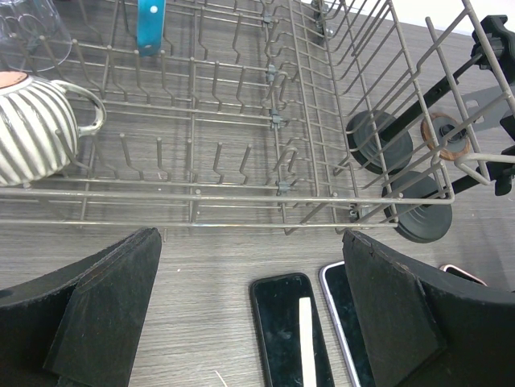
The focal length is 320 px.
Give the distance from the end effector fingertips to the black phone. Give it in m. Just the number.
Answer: 0.248
